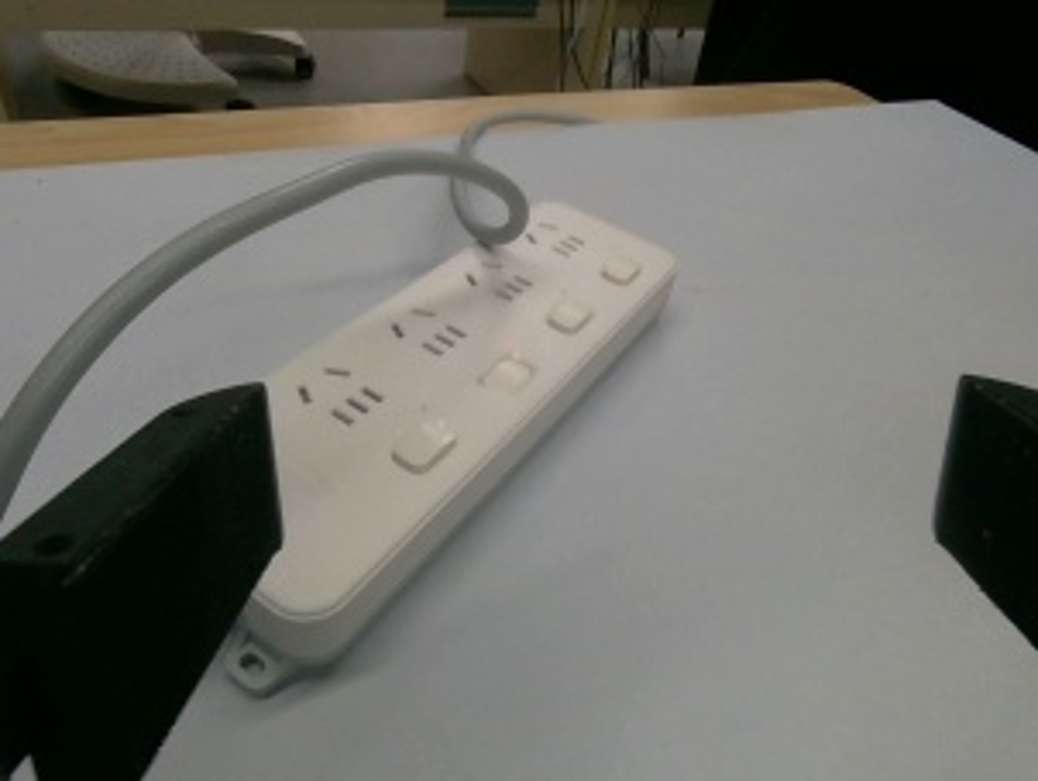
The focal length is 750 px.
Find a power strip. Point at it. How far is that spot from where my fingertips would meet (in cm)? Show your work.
Where the fingertips would meet: at (593, 418), depth ≈ 11.4 cm
Power strip: at (431, 393), depth ≈ 22.9 cm
Forward = object depth - fingertip depth = 22.9 - 11.4 = 11.5 cm
Right of the fingertips ≈ -4.0 cm
Down from the fingertips ≈ 0.0 cm
Distance = sqrt(forward^2 + right^2 + down^2) = sqrt(11.5^2 + (-4.0)^2 + 0.0^2) = 12.2 cm
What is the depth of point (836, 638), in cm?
22.0
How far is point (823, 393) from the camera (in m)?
0.309
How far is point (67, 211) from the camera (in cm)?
31.7
